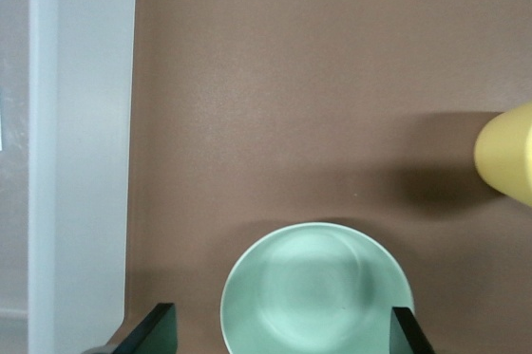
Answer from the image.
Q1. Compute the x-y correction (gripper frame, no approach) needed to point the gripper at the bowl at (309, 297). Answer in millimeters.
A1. right by 12 mm, down by 26 mm

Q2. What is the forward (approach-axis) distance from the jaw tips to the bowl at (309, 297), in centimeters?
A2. 10.0 cm

